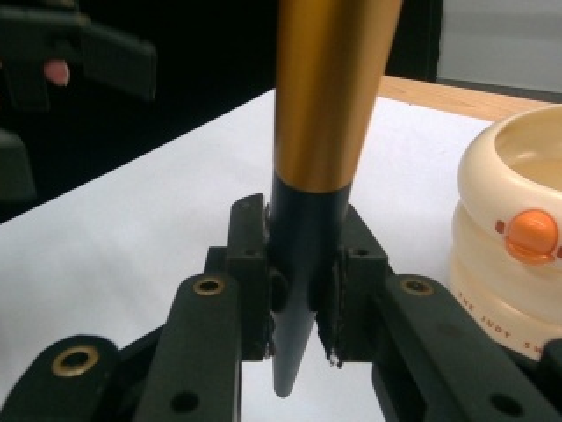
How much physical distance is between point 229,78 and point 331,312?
3.598 ft

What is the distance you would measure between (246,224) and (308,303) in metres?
0.023

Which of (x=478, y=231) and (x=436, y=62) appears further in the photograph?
(x=436, y=62)

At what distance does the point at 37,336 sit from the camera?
0.875 ft

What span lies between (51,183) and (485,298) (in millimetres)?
914

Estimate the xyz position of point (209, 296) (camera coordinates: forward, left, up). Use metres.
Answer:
(0.068, 0.013, -0.015)

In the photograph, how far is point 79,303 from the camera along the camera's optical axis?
287mm

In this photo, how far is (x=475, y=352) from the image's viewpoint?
0.056 meters

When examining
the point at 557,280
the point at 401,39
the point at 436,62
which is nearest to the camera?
the point at 557,280

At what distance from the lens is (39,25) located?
16.4 cm

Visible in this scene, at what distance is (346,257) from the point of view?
0.078 metres

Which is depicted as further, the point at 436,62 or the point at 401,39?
the point at 436,62

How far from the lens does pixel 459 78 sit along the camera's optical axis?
173.5cm

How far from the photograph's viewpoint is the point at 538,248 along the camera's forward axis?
0.150 m

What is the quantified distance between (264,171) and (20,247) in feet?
0.833

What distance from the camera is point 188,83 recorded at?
1.004 m

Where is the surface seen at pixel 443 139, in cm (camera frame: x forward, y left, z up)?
(37.4, -15.4, 6.8)

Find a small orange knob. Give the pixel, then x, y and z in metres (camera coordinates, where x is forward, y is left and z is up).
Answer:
[531,234], at (0.150, -0.094, -0.009)
